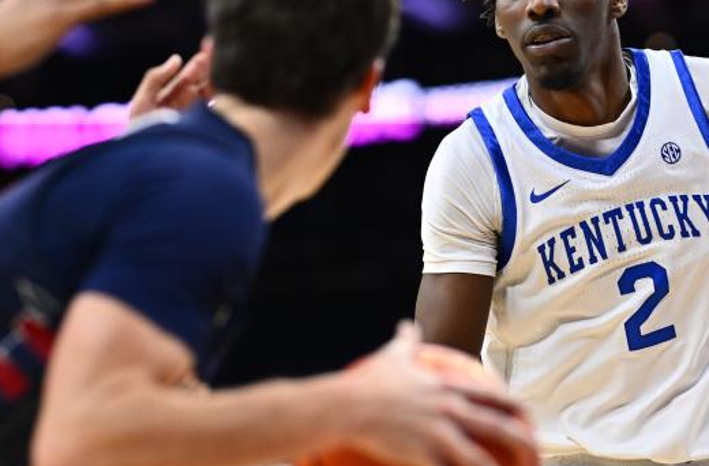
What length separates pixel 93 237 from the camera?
2464mm

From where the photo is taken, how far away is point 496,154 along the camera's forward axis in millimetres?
4414

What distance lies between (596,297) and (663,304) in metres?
0.18

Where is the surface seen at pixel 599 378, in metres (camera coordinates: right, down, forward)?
(0.66, 0.39, 4.23)

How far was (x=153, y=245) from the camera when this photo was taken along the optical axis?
236cm

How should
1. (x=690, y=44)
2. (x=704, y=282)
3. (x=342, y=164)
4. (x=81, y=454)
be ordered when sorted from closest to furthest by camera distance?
(x=81, y=454) → (x=704, y=282) → (x=690, y=44) → (x=342, y=164)

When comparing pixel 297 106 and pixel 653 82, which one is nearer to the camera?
pixel 297 106

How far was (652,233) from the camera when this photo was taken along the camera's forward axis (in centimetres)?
427

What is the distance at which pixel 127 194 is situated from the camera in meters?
2.44

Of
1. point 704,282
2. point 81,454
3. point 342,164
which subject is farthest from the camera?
point 342,164

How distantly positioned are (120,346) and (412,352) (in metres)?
0.48

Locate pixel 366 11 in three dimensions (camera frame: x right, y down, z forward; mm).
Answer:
(19, -373, 2642)

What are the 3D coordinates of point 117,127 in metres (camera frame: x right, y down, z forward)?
(-3.55, -1.59, 23.87)

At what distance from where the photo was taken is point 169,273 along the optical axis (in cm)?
234

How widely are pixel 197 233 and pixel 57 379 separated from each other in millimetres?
295

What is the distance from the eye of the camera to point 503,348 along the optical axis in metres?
4.41

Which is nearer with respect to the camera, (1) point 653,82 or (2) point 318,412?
(2) point 318,412

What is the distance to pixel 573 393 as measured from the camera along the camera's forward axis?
4258 millimetres

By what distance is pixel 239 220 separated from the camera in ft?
7.94

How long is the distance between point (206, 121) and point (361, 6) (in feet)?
1.07

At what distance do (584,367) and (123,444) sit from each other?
2192mm

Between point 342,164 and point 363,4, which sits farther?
point 342,164

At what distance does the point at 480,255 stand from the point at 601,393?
499 mm
